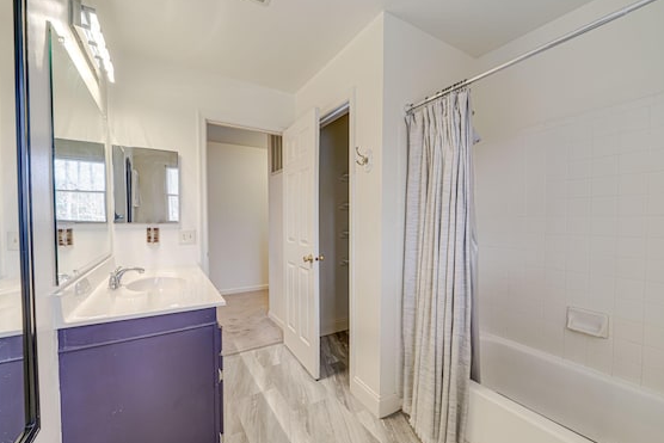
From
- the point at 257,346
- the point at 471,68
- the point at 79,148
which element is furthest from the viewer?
the point at 257,346

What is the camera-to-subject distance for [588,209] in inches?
61.8

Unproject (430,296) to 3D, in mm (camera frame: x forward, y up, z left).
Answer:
(1515, -431, -561)

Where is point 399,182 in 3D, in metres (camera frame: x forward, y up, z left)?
(1.71, 0.24, -0.43)

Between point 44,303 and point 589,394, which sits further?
point 589,394

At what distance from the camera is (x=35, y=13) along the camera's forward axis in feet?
2.81

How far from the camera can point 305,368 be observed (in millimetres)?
2182

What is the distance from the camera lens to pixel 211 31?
1807 millimetres

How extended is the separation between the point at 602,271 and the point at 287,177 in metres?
2.29

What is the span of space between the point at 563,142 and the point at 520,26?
2.66ft

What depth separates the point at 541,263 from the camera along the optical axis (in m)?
1.77

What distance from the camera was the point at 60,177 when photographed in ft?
3.49

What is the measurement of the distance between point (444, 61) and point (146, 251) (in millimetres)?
2606

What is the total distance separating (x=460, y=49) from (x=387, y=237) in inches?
60.3

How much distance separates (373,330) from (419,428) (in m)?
0.56

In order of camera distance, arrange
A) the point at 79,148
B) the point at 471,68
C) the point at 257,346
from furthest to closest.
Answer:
the point at 257,346 → the point at 471,68 → the point at 79,148

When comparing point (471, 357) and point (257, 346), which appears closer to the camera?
point (471, 357)

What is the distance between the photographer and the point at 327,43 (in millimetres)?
1931

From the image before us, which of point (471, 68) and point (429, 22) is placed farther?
point (471, 68)

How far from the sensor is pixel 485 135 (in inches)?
83.7

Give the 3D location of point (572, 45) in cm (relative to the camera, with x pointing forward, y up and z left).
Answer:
(164, 105, -145)

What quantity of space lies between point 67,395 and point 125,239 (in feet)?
4.28

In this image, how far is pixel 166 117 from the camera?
84.7 inches
